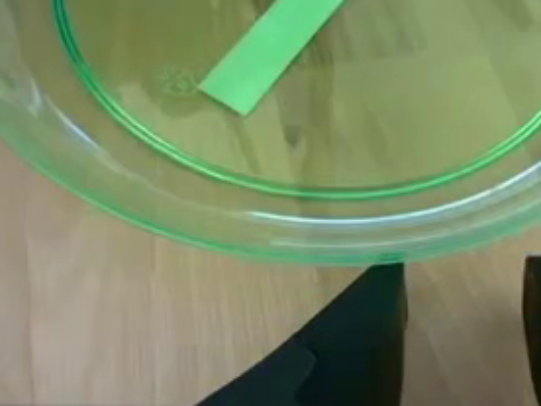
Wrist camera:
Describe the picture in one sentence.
A transparent green plate with a flat green strip on it sits on a light wooden surface, with black gripper fingers at the bottom edge.

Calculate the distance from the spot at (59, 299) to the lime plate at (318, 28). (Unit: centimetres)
7.1

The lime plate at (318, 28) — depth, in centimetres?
13.3

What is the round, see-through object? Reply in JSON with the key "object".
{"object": "plate"}

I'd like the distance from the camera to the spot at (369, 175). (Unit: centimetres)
11.9

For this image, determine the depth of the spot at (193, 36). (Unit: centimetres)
13.4

